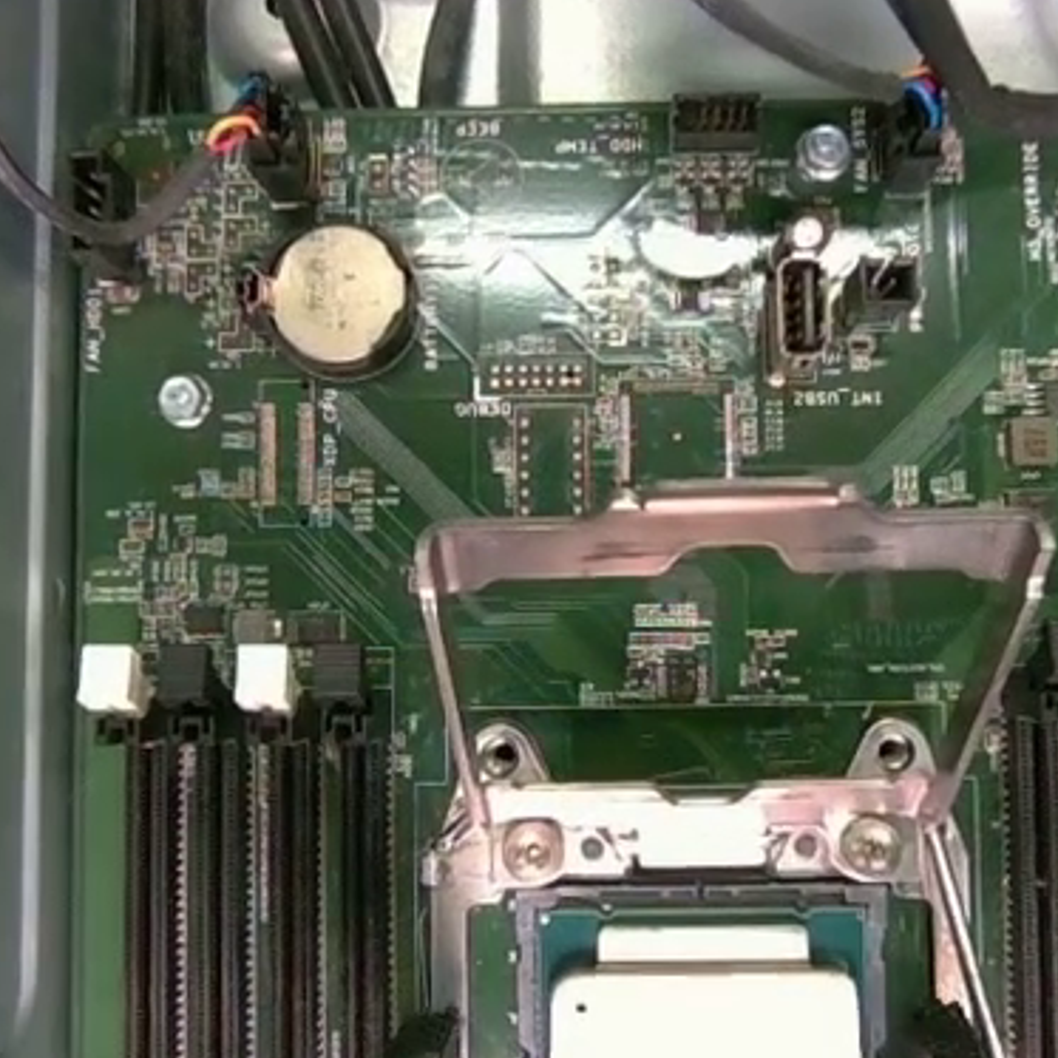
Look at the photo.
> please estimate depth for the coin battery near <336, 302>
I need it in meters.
0.159 m
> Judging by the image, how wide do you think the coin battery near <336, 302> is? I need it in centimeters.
2.2 cm
